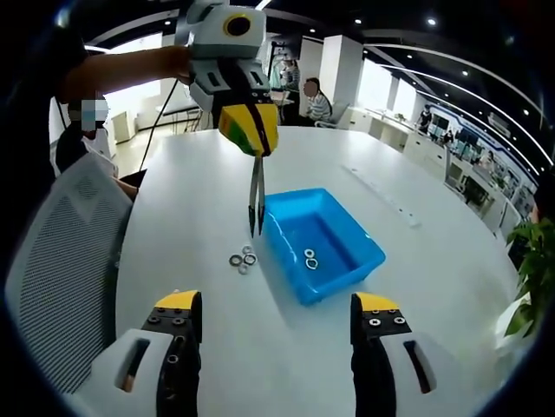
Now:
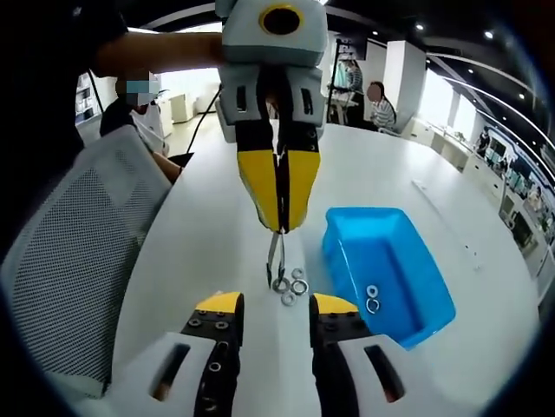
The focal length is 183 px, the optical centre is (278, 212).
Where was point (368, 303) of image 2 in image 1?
[308, 262]
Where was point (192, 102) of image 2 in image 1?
[133, 119]
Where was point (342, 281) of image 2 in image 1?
[281, 249]
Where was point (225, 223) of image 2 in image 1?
[184, 223]
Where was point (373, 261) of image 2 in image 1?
[307, 232]
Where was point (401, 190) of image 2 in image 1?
[331, 174]
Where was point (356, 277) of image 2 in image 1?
[294, 244]
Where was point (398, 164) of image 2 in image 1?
[329, 153]
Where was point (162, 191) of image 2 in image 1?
[126, 208]
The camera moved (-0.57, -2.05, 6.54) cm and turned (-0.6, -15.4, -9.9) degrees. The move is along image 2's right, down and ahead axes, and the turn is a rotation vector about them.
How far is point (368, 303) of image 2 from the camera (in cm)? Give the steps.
In image 1: (308, 262)
Lens distortion: too large to triangulate
Depth ≈ 16.8 cm
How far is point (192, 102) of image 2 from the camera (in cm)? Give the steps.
In image 1: (133, 119)
Lens distortion: too large to triangulate
Depth ≈ 344.2 cm
